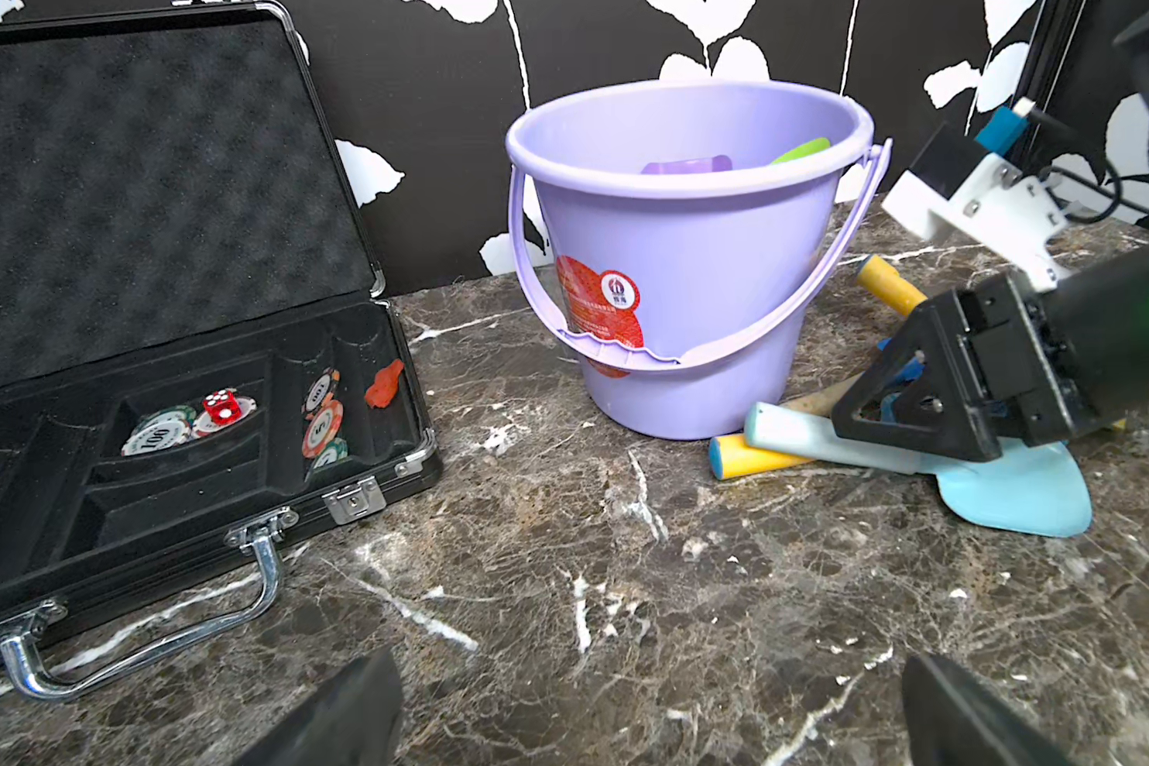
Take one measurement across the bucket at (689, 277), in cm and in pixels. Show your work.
Physical size ≈ 24.6 cm
Opposite edges: (687, 82), (701, 439)
Size in pixels = √((701 - 687)² + (439 - 82)²) = 357 px
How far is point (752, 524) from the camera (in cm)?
30.6
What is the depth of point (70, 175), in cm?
35.6
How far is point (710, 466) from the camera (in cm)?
34.2
